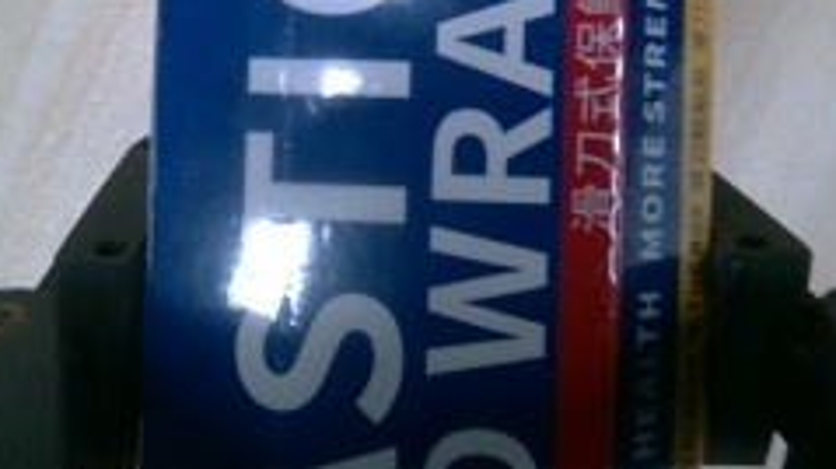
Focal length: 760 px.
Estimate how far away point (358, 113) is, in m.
0.056
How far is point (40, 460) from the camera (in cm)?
5.0
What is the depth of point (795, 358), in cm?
6.6
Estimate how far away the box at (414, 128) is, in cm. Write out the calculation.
Actual span: about 4.2 cm
Edge pixels: (154, 122), (710, 136)
Span in pixels = sqrt((710 - 154)^2 + (136 - 122)^2) = 556 px
Depth = focal length * actual span / span in pixels = 760 * 4.2 / 556 = 5.7 cm
